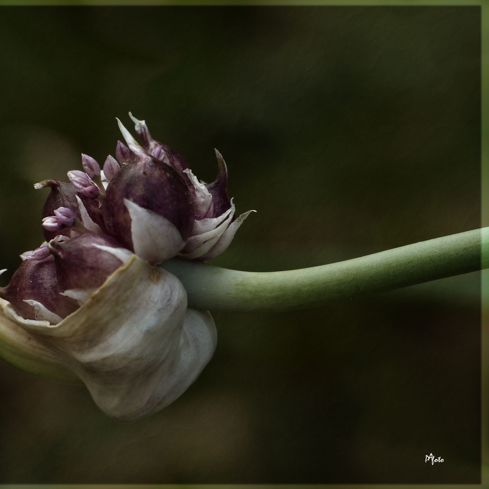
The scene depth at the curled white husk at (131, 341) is 3 in.
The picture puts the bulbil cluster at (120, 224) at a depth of 3 in.
